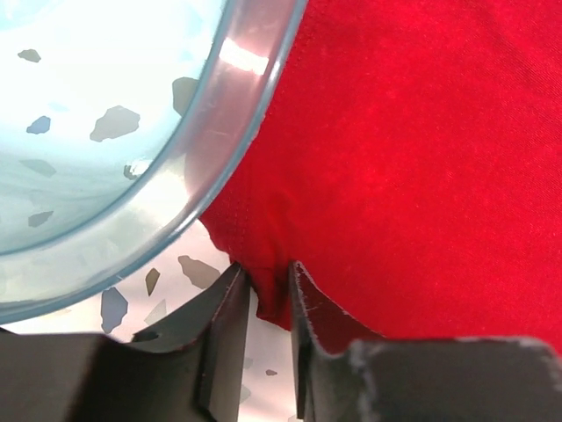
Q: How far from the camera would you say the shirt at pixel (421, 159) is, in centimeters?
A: 14.6 cm
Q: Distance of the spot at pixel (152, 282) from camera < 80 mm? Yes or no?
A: No
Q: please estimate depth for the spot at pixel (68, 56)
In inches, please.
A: 5.5 in
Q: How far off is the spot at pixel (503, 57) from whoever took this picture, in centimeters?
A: 14.0 cm
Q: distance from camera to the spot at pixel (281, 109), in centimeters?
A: 14.0 cm
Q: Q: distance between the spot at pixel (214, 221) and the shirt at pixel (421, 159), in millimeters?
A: 92 mm
